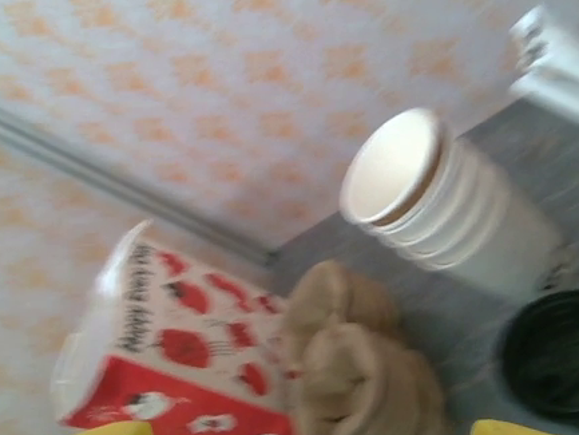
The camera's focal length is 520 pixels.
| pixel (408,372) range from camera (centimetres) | 39.9 |
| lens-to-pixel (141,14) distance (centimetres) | 59.1 |
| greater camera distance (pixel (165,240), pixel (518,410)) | pixel (165,240) |
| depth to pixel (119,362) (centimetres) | 46.1 |
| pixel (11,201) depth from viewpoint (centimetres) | 76.6 |
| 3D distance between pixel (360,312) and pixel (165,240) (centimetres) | 48.5 |
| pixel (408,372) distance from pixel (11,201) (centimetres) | 63.2 |
